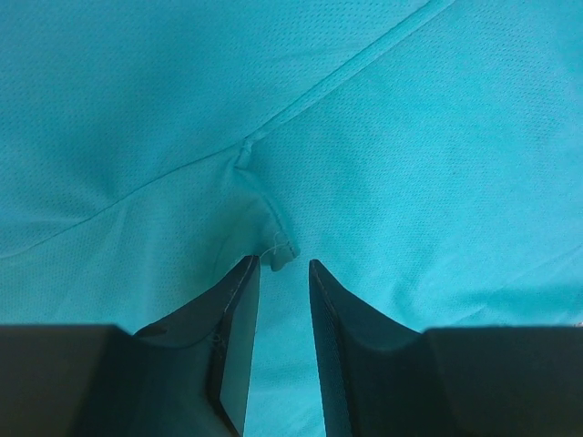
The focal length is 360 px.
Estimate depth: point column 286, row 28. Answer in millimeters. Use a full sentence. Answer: Seen from the camera, point column 286, row 28 lies at a depth of 116 mm.
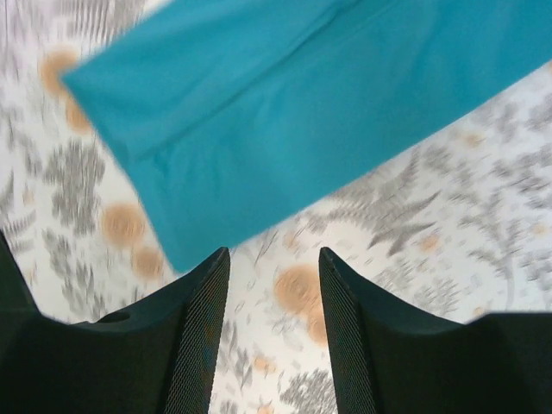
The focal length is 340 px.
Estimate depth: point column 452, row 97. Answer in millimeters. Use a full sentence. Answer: Seen from the camera, point column 452, row 97 lies at a depth of 285 mm.
